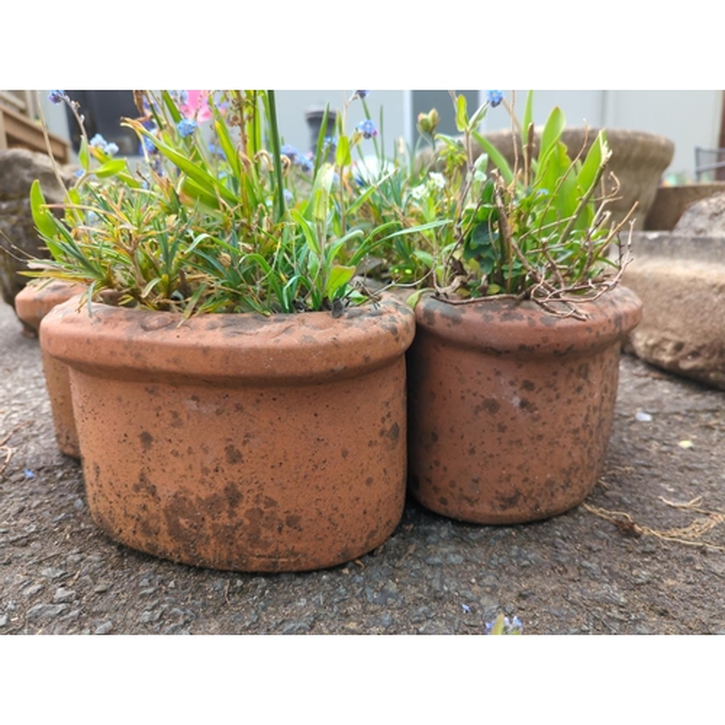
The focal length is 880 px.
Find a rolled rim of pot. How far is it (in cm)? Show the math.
Pixel: (229, 344)
Endpoints: (44, 344), (412, 338)
Span in the image = sqrt((412 - 44)^2 + (344 - 338)^2) = 368 px
Physical span: about 27.6 cm
Distance = focal length * physical span / span in the image = 880 * 27.6 / 368 = 66.0 cm
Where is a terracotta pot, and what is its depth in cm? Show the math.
Pixel: (241, 431)
Endpoints: (76, 408), (403, 454)
Span in the image = sqrt((403 - 76)^2 + (454 - 408)^2) = 330 px
Physical span: about 26.0 cm
Distance = focal length * physical span / span in the image = 880 * 26.0 / 330 = 69.3 cm
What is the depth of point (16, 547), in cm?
76.2
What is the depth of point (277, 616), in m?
0.68
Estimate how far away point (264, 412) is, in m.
0.68
